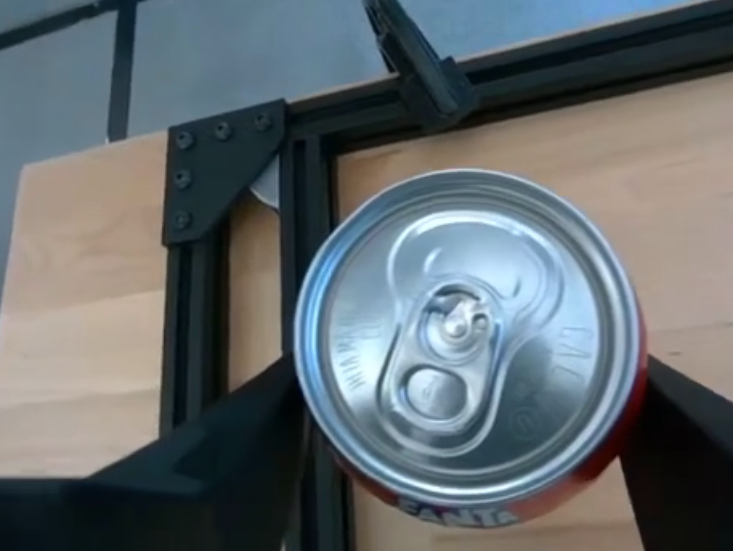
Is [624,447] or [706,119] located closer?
[624,447]

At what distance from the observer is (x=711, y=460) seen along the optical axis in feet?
0.21

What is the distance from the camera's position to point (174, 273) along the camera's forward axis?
24.0cm

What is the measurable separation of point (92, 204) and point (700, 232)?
0.944ft

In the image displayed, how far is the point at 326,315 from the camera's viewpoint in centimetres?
9.0

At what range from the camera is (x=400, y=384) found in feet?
0.27

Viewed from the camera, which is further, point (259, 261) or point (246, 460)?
point (259, 261)

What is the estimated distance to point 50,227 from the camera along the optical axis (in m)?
0.29

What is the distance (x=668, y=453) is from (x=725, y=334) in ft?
0.45

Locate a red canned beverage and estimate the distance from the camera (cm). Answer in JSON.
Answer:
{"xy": [469, 338], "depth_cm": 8.3}

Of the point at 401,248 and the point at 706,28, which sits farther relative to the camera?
the point at 706,28

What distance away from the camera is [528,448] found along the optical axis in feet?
0.25

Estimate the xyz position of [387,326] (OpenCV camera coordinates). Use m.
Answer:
(0.004, 0.009, 0.087)

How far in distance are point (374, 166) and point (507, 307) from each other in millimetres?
162

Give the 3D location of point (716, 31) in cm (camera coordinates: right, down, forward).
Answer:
(13.7, -9.6, 19.8)

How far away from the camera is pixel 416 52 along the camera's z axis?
211 mm

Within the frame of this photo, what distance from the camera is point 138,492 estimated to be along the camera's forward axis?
0.04 meters

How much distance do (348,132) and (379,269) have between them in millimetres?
162
